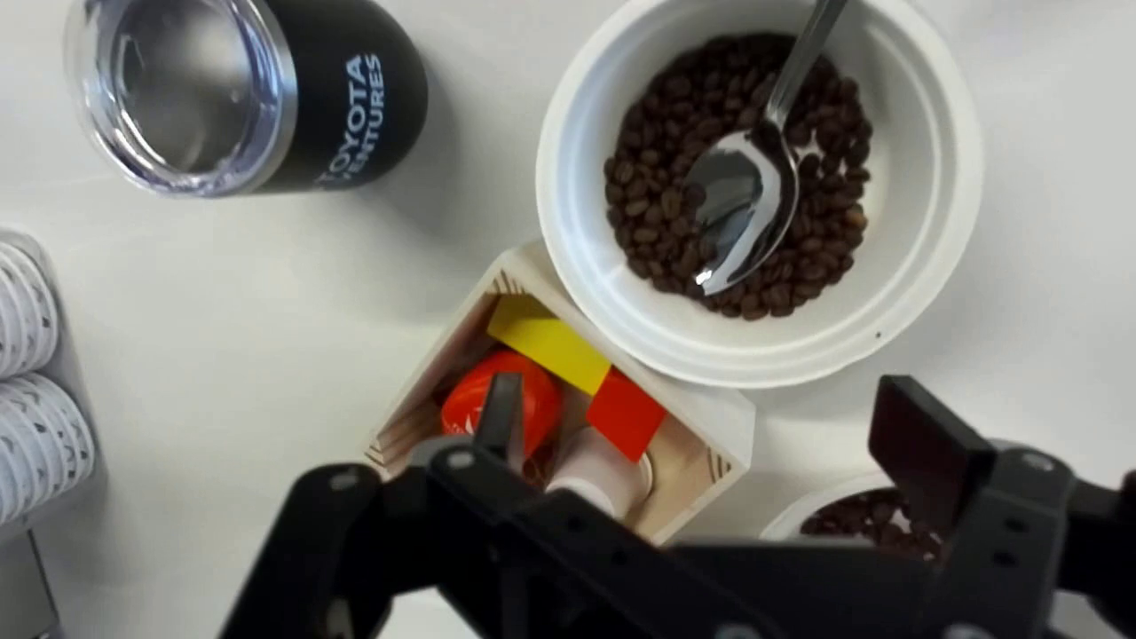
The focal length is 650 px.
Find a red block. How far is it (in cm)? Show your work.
Position in the image: (625, 414)
Edge pixels: (597, 392), (651, 438)
Span in the image = √((651 - 597)² + (438 - 392)²) = 71 px
True span ≈ 3.1 cm
Depth = focal length × true span / span in the image = 650 × 3.1 / 71 = 28.4 cm
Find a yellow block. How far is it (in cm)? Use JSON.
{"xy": [526, 327], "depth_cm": 30.0}
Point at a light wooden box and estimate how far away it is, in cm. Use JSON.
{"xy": [715, 436], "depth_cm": 25.6}
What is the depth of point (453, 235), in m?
0.335
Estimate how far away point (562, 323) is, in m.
0.294
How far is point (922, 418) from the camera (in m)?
0.137
